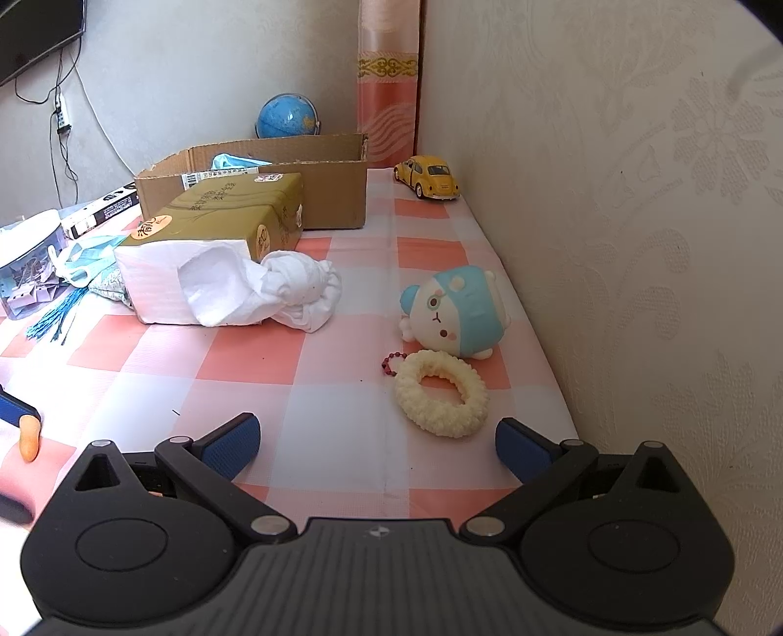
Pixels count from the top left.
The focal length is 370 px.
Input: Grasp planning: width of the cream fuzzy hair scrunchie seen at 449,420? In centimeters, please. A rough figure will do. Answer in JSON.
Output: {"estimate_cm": 5}
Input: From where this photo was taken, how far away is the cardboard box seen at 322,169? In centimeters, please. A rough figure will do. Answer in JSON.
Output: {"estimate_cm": 28}
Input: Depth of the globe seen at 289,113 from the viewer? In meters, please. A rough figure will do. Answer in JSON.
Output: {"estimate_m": 0.94}
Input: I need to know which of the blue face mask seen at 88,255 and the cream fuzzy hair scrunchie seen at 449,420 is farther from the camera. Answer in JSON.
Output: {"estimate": "blue face mask"}
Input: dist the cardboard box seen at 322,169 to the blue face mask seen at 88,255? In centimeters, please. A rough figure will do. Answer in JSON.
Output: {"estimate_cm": 22}
